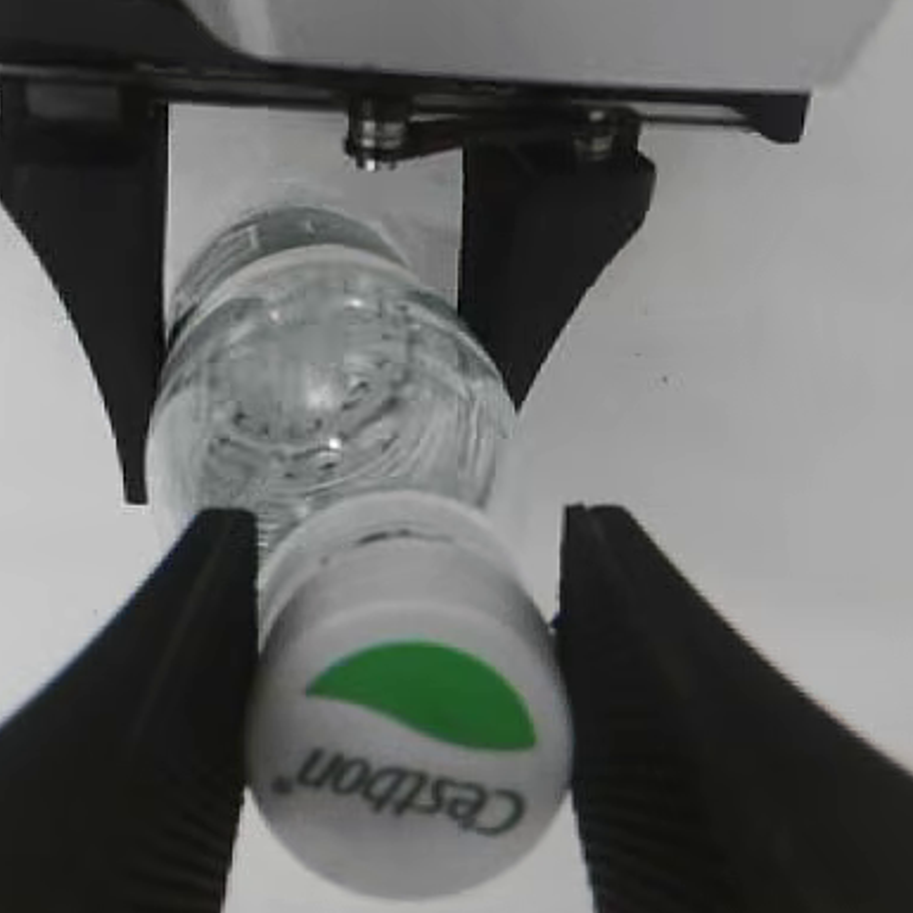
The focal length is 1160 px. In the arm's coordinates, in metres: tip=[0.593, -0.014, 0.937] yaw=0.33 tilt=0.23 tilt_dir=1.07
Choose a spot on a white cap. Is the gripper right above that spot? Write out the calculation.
White cap: pixel (404, 736)
Spot straight below the gripper: (414, 601)
Offset right in the image ≈ -0.004 m
Offset up in the image ≈ -0.003 m
Image right, in the arm's axes = (cos(yaw), sin(yaw)) = (cos(0.33), sin(0.33)) = (0.946, 0.324)
Image up, in the arm's axes = (-sin(yaw), cos(yaw)) = (-0.324, 0.946)
Move = offset right × image right + offset up × image up = -0.004 × (0.946, 0.324) + (-0.003) × (-0.324, 0.946) = (-0.003, -0.004) m
Target = tip + move = (0.593, -0.014) + (-0.003, -0.004) = (0.590, -0.018) m
Distance to move = √((-0.003)² + (-0.004)²) = 0.005 m
Lined up (within 0.02 m)? 0.005 < 0.02, so yes
